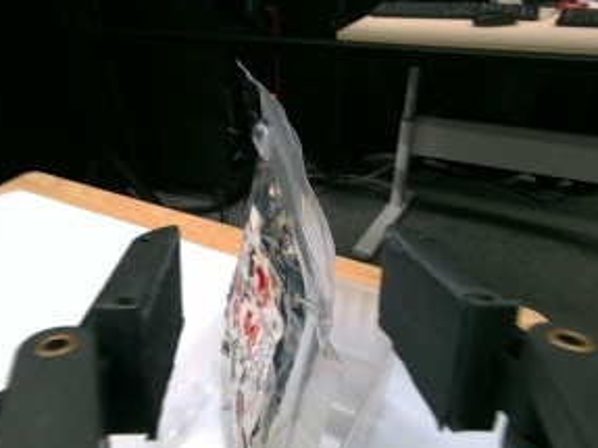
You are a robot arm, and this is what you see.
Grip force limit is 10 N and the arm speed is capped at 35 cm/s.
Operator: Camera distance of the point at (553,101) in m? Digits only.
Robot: 1.78
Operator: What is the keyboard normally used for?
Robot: It is used for typing text and commands into a computer.
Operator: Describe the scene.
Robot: A shiny plastic bag with red and dark markings stands upright in a clear container on a white table with a wooden edge. Two black gripper fingers are on either side of it. Behind are a dark carpeted floor and another desk with keyboards and a mouse on it.
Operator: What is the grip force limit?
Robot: 10 N
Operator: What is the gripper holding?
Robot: Nothing that can be seen.
